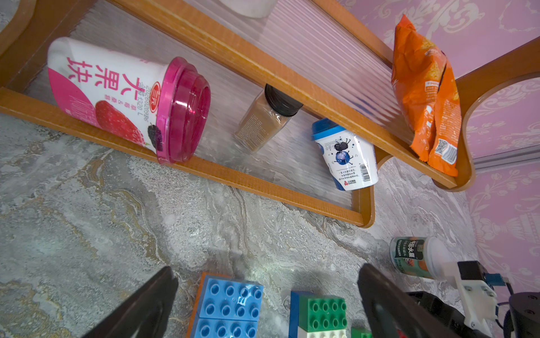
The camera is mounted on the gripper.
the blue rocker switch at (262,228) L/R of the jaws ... blue rocker switch not visible
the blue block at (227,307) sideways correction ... 1.6 inches left
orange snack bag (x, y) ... (424,88)
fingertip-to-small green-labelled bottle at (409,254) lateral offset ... 10.3 inches right
